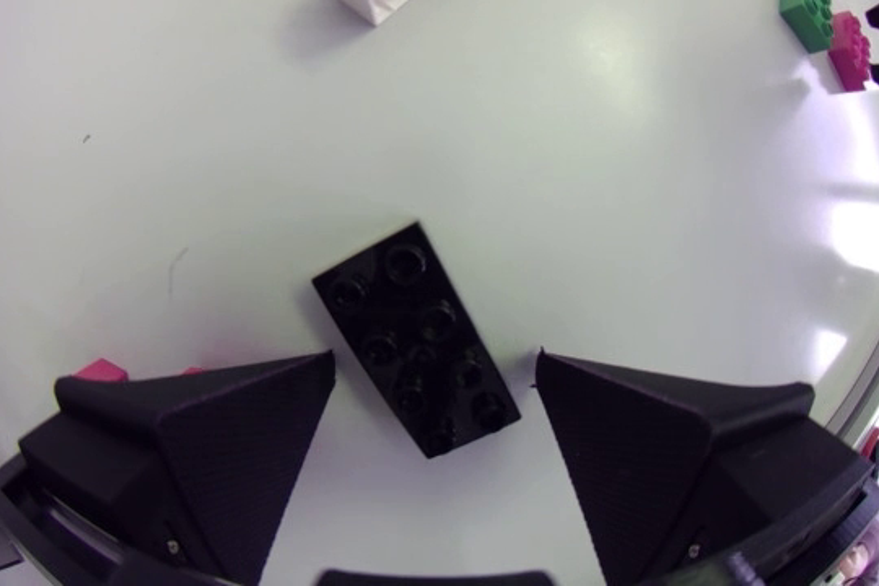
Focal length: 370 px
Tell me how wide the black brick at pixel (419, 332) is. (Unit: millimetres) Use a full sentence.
A grasp on the black brick at pixel (419, 332) requires a jaw opening of about 35 mm.
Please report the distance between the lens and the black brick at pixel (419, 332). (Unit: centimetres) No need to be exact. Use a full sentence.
The camera is separated from the black brick at pixel (419, 332) by 11 cm.
